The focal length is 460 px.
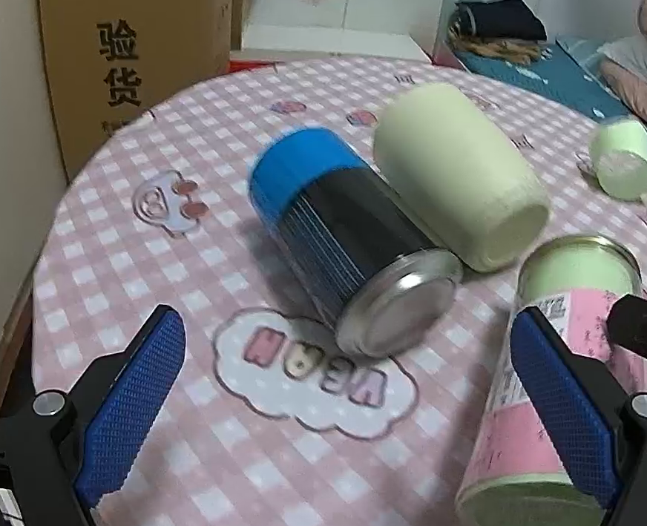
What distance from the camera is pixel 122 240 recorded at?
0.26m

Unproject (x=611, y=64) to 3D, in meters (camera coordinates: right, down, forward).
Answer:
(1.071, -0.699, 1.337)

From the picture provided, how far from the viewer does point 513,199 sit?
21.9 cm

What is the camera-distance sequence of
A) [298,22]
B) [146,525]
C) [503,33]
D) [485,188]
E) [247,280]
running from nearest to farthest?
1. [146,525]
2. [485,188]
3. [247,280]
4. [503,33]
5. [298,22]

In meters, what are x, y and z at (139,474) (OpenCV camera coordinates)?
(-0.074, 0.088, 0.162)

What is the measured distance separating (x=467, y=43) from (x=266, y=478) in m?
1.59

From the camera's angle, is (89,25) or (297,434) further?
(89,25)

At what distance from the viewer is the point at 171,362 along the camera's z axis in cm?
11.2

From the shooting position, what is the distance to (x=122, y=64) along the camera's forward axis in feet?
3.08

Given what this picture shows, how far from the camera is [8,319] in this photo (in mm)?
899

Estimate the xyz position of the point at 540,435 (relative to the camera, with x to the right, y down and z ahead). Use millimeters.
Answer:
(63, 54, 120)

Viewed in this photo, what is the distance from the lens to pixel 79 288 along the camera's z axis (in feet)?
0.74

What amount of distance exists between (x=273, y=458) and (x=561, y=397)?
0.13 m

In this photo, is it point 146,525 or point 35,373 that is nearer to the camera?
point 146,525

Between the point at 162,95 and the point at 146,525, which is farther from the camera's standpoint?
the point at 162,95

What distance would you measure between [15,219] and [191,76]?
55.6 cm

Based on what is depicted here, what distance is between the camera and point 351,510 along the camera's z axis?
163mm

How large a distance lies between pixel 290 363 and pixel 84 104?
1.08 meters

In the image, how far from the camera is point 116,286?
231 millimetres

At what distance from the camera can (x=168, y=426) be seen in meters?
0.18

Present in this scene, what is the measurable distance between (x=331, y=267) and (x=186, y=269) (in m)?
0.10

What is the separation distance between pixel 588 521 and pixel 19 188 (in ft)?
3.85

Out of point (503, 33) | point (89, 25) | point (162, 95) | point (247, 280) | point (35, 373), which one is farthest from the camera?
point (503, 33)
